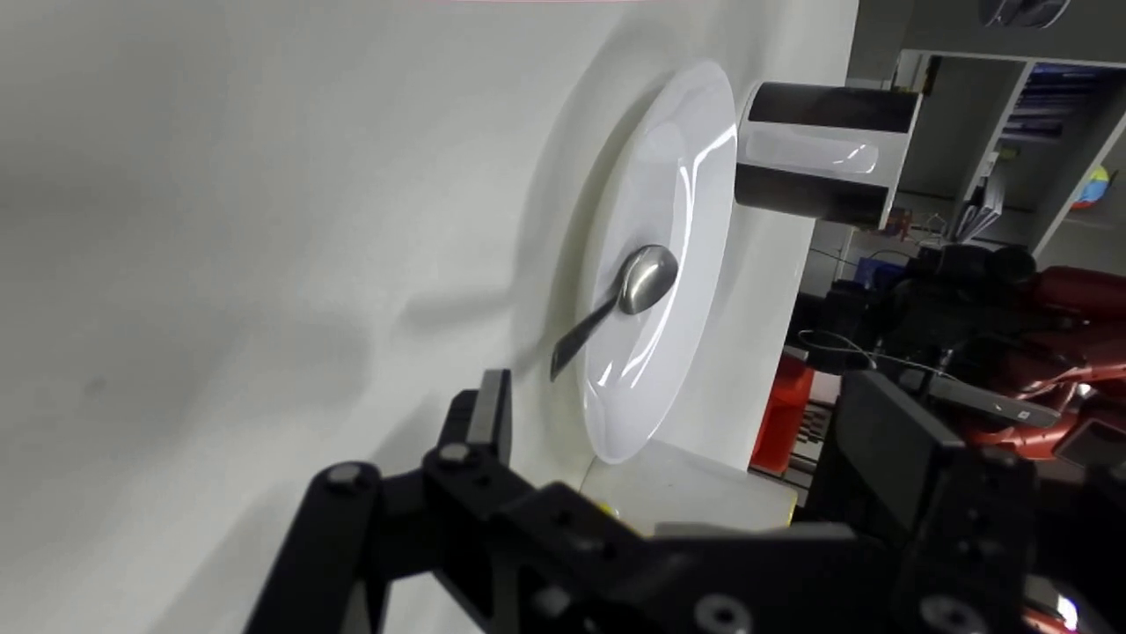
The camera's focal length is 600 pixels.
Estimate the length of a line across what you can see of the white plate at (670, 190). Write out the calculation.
Actual size: about 17.6 cm
Edges: (606, 461), (698, 62)
Apparent size = sqrt((698 - 606)^2 + (461 - 62)^2) = 409 px
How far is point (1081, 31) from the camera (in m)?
2.02
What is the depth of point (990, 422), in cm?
198.3
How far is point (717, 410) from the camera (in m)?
0.62
